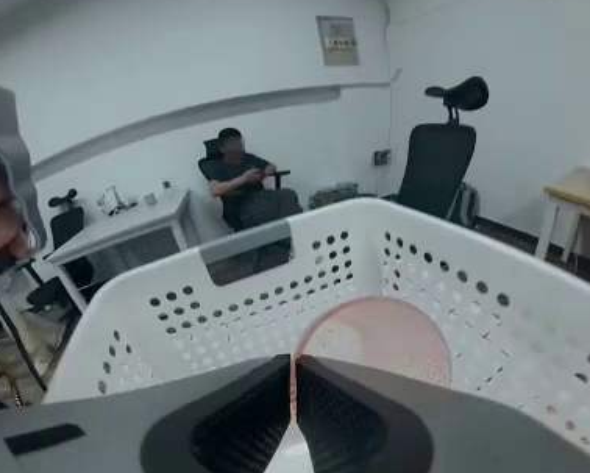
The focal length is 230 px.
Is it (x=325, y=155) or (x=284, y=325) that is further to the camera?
(x=325, y=155)

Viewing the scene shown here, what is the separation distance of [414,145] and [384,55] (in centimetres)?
204.9

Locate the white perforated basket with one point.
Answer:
[525, 322]

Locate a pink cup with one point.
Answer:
[384, 330]

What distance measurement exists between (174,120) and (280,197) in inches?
50.14

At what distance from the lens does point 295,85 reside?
2.121 metres

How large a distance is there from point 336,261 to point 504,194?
2.360m

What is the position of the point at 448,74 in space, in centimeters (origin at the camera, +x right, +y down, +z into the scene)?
(145.9, -156.6, 175.3)

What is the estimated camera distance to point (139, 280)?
17.3 centimetres

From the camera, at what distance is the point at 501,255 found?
111 mm

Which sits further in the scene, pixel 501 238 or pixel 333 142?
pixel 333 142

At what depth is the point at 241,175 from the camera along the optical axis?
6.381ft

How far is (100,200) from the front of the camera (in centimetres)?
168.9

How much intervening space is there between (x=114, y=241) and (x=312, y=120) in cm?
212.6

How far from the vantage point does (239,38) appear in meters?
1.767

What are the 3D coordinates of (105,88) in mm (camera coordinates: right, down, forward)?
(-1628, -1292, 1509)

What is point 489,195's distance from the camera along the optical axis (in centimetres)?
181.9

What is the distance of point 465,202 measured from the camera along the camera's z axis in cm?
195.5
